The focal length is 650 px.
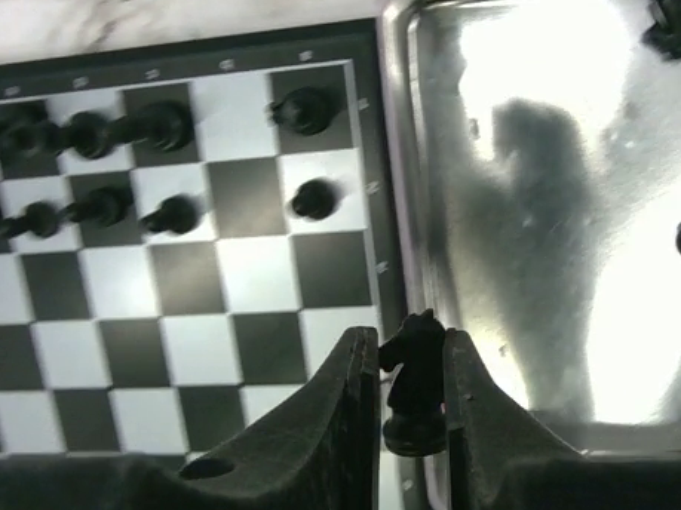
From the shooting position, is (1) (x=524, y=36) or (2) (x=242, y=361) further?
(2) (x=242, y=361)

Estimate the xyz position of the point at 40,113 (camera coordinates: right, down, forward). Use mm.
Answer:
(-121, -58, 283)

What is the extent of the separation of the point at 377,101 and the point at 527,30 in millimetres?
63

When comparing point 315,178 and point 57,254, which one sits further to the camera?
point 57,254

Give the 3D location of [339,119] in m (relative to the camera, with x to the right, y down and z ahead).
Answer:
(0.000, -0.052, 0.248)

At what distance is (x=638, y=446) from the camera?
252 millimetres

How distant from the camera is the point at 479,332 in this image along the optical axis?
26.5 cm

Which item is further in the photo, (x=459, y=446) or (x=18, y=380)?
(x=18, y=380)

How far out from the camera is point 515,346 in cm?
26.2

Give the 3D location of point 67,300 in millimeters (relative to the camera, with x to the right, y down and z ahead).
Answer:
(-118, 20, 301)

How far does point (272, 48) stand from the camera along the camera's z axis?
250 mm

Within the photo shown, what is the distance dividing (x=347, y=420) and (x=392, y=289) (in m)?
0.165

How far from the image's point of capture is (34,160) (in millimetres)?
290

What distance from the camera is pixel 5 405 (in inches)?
12.79

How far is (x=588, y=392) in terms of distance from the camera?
0.843ft

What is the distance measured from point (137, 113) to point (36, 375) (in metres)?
0.134

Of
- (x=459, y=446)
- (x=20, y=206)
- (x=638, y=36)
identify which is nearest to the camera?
(x=459, y=446)

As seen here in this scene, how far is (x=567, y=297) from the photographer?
0.826 feet

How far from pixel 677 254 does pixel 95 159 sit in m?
0.236

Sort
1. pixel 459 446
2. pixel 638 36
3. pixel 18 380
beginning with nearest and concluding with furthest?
pixel 459 446 < pixel 638 36 < pixel 18 380

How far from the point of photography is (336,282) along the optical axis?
263 mm

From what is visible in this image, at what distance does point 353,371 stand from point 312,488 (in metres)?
0.049

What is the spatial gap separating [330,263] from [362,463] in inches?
6.67
